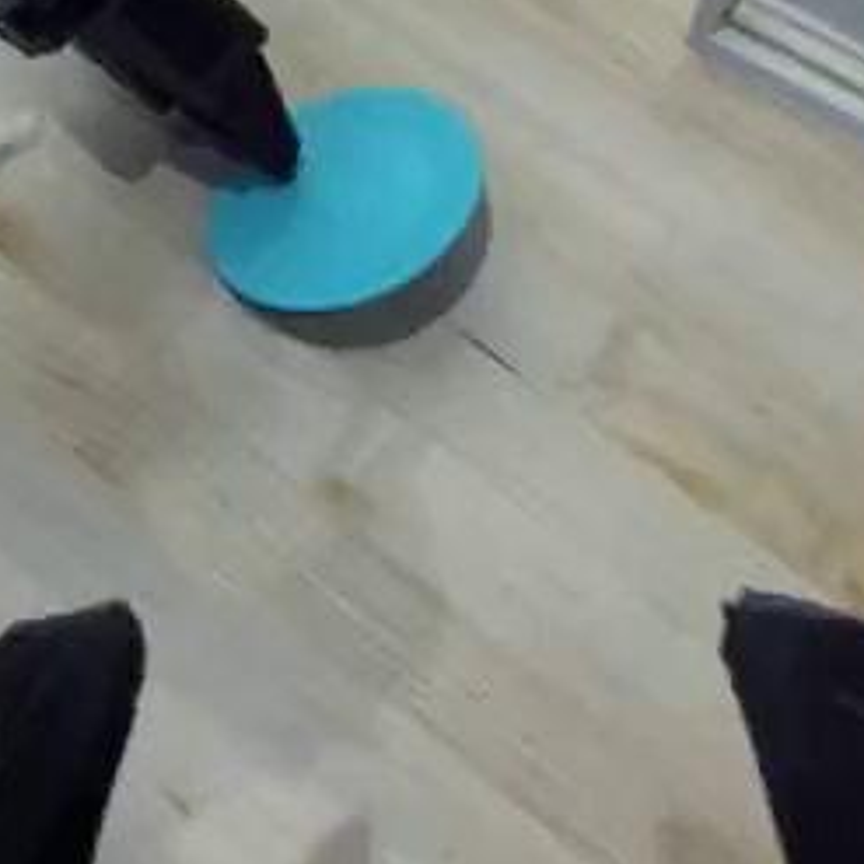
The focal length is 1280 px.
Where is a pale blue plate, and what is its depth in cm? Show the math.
Pixel: (327, 239)
Edge pixels: (256, 302), (445, 105)
Size in the image = sqrt((445 - 256)**2 + (302 - 105)**2) = 273 px
Physical size ~ 11.2 cm
Distance = focal length * physical size / size in the image = 1280 * 11.2 / 273 = 52.5 cm
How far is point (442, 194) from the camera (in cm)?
49.4
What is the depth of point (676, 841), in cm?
46.1
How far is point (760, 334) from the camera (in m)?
0.520
